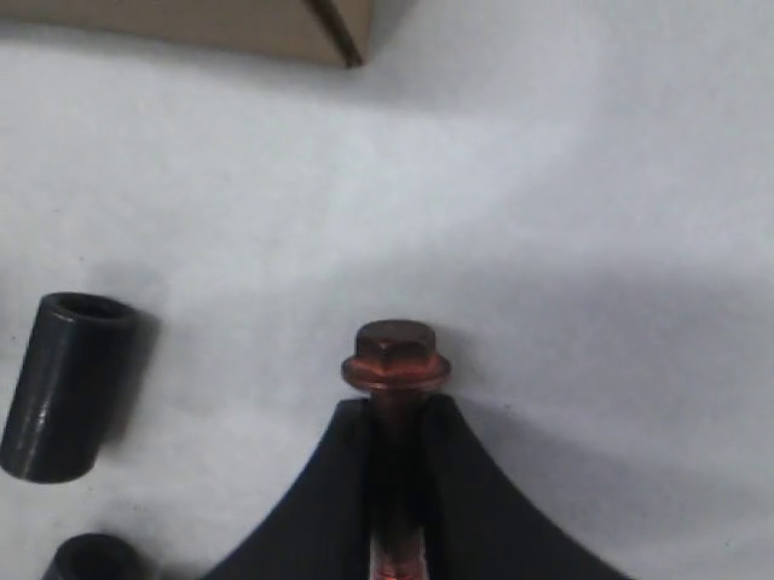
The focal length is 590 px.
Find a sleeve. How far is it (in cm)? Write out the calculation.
Pixel: (65, 388)
Endpoints: (42, 483), (96, 294)
Apparent span = √((96 − 42)² + (483 − 294)²) = 197 px
Actual span ≈ 3.6 cm
Depth = focal length × actual span / apparent span = 590 × 3.6 / 197 = 10.8 cm
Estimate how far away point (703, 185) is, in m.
0.110
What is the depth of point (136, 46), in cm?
11.6
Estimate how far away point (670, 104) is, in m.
0.109
